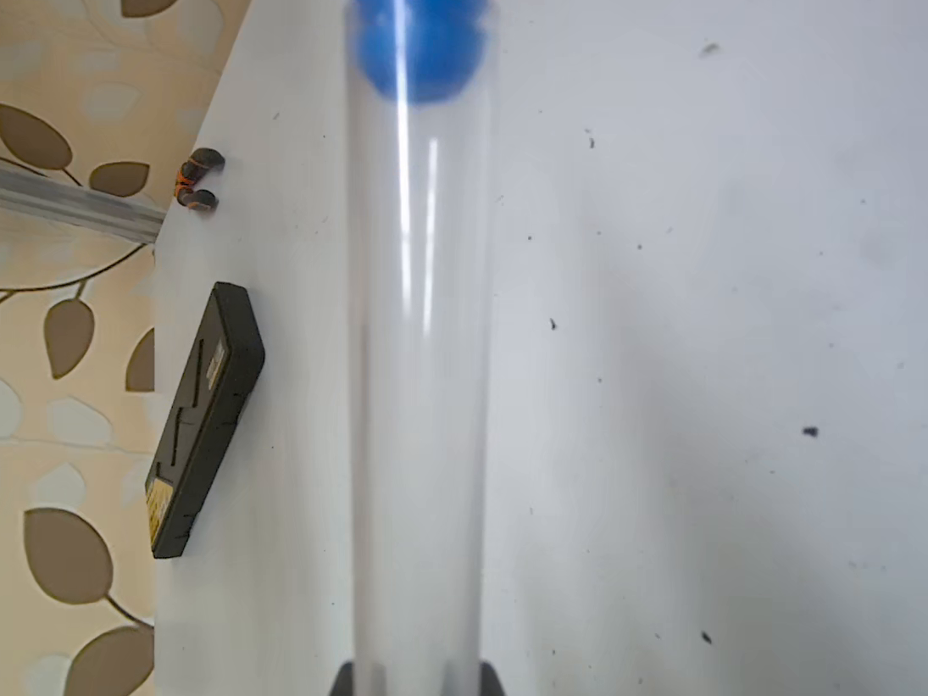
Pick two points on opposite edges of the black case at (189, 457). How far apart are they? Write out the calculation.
Real size ≈ 24.9 cm
Opposite edges: (154, 556), (248, 297)
Size in pixels = √((248 − 154)² + (556 − 297)²) = 276 px
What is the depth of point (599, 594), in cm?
18.0
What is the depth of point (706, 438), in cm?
15.8
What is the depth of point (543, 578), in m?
0.197
